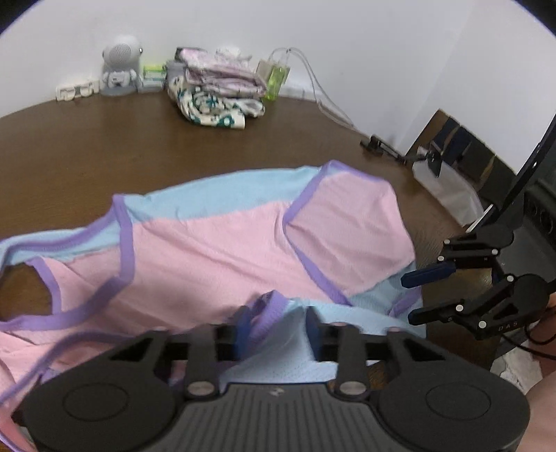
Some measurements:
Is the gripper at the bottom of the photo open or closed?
The gripper is open.
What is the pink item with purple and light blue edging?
a piece of cloth
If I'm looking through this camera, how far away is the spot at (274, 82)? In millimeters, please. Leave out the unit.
541
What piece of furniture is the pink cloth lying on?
table
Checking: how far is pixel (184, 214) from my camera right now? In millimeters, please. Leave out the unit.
229
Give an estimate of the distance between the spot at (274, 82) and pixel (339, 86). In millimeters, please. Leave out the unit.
296
